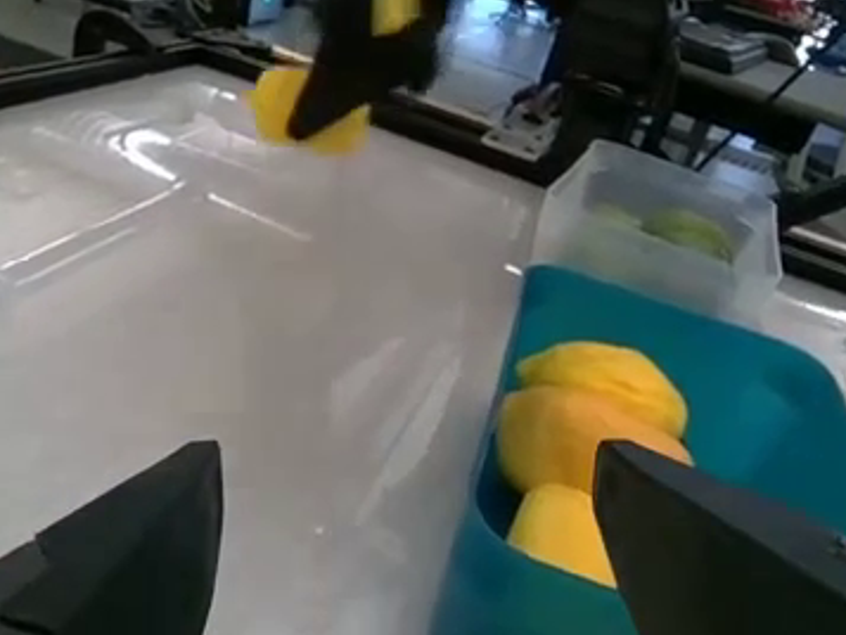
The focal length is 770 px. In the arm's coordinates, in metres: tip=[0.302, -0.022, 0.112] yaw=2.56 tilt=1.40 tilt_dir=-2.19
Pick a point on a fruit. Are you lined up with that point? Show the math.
Fruit: at (278, 100)
Going straight down, the gripper lands: below the picture
Gap right in the picture ≈ -0.039 m
Gap up in the picture ≈ 0.355 m
Picture right, in the arm's axes = (cos(yaw), sin(yaw)) = (cos(2.56), sin(2.56)) = (-0.836, 0.549)
Picture up, in the arm's axes = (-sin(yaw), cos(yaw)) = (-0.549, -0.836)
Move = gap right * picture right + gap up * picture up = -0.039 * (-0.836, 0.549) + 0.355 * (-0.549, -0.836) = (-0.162, -0.318) m
Goal = tip + move = (0.302, -0.022) + (-0.162, -0.318) = (0.140, -0.340) m
Length of the move = sqrt((-0.162)^2 + (-0.318)^2) = 0.357 m
Lined up (within 0.02 m)? 0.357 >= 0.02, so no
